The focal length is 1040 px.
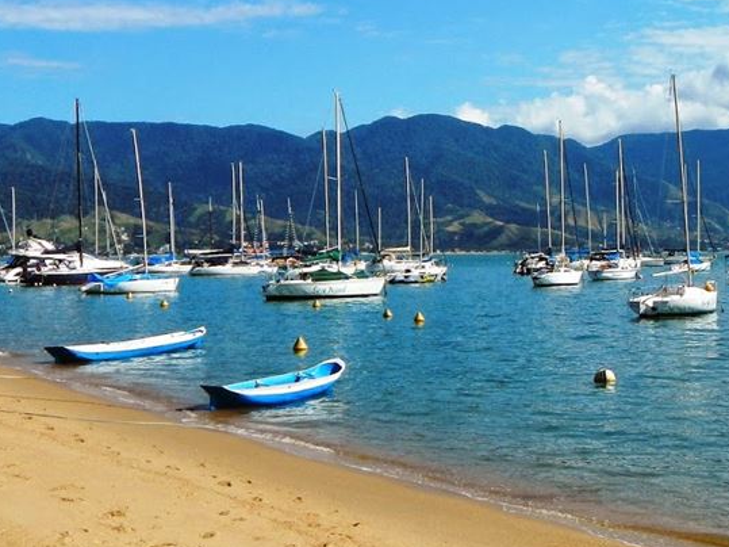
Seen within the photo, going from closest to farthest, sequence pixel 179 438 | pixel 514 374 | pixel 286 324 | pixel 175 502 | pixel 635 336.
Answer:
pixel 175 502, pixel 179 438, pixel 514 374, pixel 635 336, pixel 286 324

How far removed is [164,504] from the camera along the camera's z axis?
48.1ft

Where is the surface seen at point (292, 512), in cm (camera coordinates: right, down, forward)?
(-98, 336, 1483)

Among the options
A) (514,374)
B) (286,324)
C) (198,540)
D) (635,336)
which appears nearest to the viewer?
(198,540)

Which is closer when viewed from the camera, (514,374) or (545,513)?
(545,513)

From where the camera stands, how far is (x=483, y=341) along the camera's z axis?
1898 inches

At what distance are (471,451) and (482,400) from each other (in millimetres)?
7496

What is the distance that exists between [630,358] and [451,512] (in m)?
25.4

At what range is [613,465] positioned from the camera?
20049mm

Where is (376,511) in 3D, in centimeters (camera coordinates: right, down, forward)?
(21, 358, 1576)

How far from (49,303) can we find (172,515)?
71213mm

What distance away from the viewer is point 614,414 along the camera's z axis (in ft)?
85.7

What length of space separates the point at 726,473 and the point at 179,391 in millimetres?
17903

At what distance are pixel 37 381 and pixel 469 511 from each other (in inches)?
837

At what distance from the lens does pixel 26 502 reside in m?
14.0

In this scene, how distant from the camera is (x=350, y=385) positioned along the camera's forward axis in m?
33.1

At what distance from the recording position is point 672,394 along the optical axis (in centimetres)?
2959

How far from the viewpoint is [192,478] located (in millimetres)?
17128

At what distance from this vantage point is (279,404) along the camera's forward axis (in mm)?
28004

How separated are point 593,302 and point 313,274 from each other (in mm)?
21381

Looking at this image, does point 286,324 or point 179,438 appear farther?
point 286,324

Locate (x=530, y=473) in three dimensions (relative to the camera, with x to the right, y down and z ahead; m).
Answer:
(3.18, 3.80, 19.59)

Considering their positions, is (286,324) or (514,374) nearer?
(514,374)
